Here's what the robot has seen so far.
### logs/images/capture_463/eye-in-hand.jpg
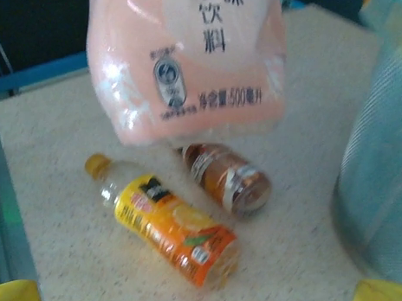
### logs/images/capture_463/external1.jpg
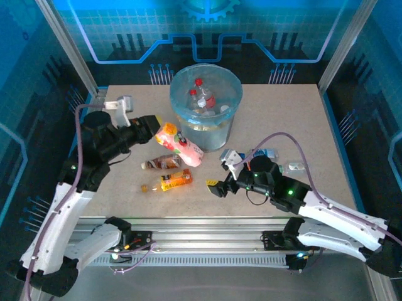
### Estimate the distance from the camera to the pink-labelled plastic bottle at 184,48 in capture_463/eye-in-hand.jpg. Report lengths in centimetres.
Somewhere near 9.0 cm.

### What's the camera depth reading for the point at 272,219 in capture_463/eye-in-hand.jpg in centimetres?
Close to 38.0 cm.

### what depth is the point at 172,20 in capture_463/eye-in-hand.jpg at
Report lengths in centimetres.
That's 9.1 cm.

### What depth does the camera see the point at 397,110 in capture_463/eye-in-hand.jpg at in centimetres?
Approximately 22.7 cm.

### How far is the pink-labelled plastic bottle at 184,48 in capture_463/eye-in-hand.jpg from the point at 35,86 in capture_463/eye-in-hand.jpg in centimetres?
I'd say 61.9 cm.

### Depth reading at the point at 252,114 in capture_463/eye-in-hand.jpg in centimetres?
The point at 252,114 in capture_463/eye-in-hand.jpg sits about 9.8 cm away.

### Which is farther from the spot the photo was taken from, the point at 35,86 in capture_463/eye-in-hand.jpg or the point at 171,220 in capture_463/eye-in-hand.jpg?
It's the point at 35,86 in capture_463/eye-in-hand.jpg.

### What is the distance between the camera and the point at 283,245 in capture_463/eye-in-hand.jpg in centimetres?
The camera is 35.6 cm from the point at 283,245 in capture_463/eye-in-hand.jpg.

